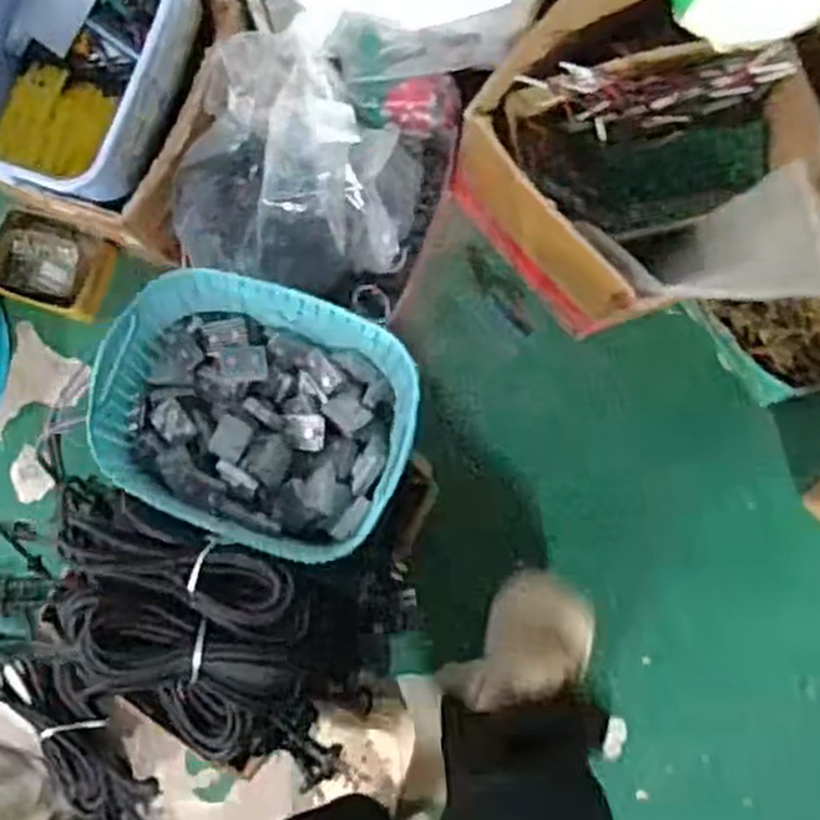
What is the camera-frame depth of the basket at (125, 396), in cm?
85.3
